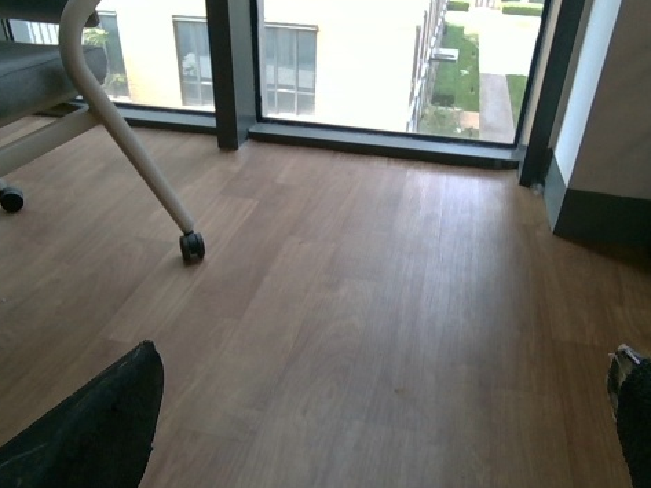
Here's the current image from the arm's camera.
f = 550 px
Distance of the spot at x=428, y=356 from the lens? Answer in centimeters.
The spot at x=428, y=356 sits about 78.2 cm away.
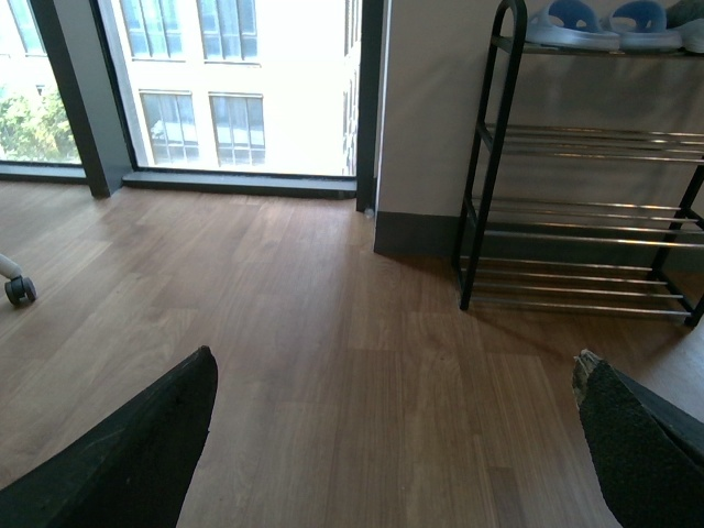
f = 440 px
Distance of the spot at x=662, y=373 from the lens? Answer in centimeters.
The spot at x=662, y=373 sits about 75.6 cm away.
